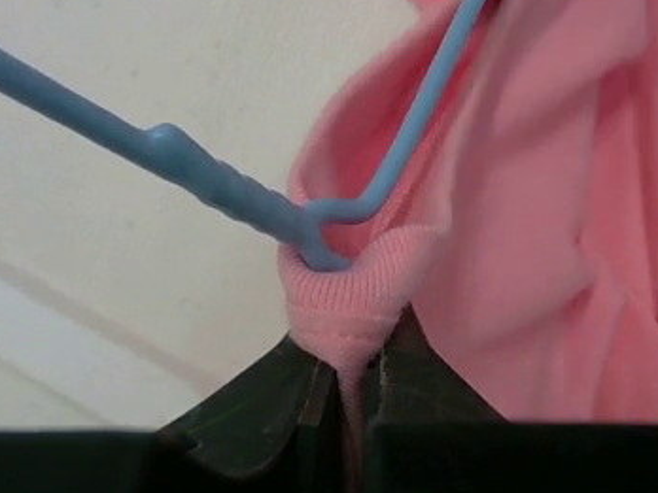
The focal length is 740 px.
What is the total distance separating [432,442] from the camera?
36mm

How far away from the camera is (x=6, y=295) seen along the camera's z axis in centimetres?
30.7

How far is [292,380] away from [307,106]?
0.211m

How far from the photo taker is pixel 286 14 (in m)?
0.299

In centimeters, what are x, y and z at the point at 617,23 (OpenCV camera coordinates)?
(8.4, -6.5, 20.6)

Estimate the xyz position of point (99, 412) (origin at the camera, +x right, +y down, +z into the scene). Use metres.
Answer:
(-0.088, 0.064, 0.292)

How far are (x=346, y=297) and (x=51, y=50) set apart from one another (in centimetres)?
27.1

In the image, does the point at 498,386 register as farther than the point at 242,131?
No

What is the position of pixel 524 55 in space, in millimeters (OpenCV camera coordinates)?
(53, -52, 196)

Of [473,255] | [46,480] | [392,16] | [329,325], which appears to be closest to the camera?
[46,480]

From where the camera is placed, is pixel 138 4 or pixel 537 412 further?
pixel 138 4

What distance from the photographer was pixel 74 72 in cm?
32.5

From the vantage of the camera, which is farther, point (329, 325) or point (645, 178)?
point (645, 178)

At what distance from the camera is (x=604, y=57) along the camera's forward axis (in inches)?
8.09

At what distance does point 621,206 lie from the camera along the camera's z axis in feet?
0.749

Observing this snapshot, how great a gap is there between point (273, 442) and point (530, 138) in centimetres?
15.1

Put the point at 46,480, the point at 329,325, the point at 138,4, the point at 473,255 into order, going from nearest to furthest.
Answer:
the point at 46,480 < the point at 329,325 < the point at 473,255 < the point at 138,4

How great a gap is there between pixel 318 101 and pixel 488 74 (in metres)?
0.115

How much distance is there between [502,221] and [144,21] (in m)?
0.193

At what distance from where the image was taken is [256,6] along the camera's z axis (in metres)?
0.303

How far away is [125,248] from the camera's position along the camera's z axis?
1.032 ft

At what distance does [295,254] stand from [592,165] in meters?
0.144

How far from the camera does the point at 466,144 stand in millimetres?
185
